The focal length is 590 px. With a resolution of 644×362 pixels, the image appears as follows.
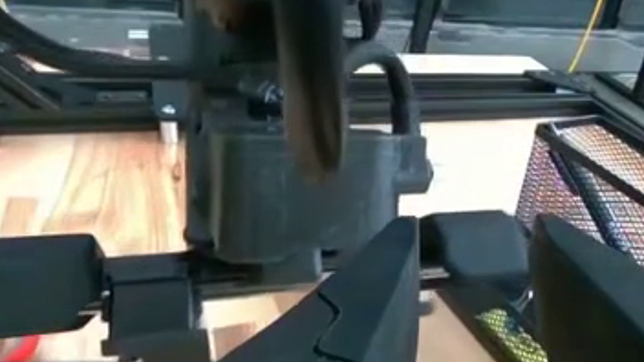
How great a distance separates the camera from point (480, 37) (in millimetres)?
3293

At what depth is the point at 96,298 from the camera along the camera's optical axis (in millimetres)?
183

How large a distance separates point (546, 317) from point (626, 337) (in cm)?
2.8

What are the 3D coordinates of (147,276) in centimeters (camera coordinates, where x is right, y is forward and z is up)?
(-5.0, 18.7, -2.7)

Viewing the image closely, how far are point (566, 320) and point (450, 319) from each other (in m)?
0.255

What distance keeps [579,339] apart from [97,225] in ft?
1.127

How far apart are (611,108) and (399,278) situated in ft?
1.918

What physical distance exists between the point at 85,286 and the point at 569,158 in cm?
23.4

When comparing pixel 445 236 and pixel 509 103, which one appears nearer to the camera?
pixel 445 236

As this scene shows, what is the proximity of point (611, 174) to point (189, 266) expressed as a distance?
0.665ft

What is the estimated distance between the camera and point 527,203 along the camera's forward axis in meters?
0.343

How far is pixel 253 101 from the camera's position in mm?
175

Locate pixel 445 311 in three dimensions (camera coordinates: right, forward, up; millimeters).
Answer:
(70, 332, -73)

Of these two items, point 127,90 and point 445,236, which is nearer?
point 445,236

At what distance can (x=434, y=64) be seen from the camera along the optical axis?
67.9 centimetres

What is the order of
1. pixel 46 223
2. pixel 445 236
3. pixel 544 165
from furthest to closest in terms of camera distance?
pixel 46 223
pixel 544 165
pixel 445 236

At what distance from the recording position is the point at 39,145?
0.455 m

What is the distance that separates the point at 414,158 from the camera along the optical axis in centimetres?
17.6

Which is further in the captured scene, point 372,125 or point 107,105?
point 372,125

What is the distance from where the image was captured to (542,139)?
316mm

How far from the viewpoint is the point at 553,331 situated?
0.088 m

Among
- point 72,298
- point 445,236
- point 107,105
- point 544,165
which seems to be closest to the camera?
point 72,298

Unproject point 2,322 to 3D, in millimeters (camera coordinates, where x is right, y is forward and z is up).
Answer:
(-81, 173, -36)
